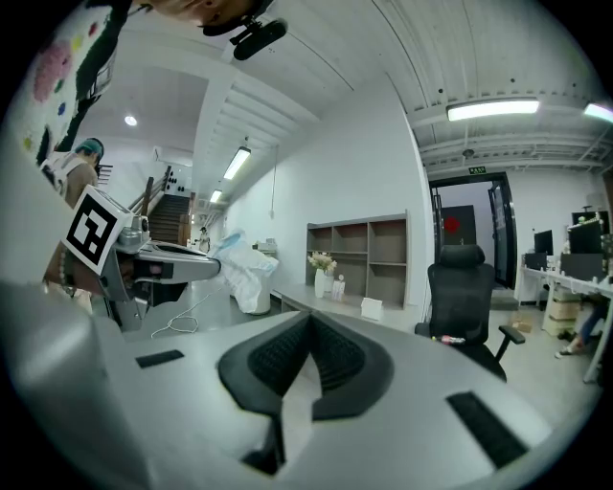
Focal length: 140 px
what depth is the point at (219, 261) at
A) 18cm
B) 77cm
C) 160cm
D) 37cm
A
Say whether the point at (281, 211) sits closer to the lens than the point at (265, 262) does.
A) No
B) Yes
A
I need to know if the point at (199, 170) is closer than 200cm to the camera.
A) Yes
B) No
B
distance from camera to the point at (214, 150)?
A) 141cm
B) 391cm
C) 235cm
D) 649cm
C
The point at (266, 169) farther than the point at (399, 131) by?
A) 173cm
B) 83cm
A
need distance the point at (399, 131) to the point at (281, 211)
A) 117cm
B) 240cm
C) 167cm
C
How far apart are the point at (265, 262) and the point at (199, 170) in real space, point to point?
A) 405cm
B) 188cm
A
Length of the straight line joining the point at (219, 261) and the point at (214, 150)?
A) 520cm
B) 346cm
B
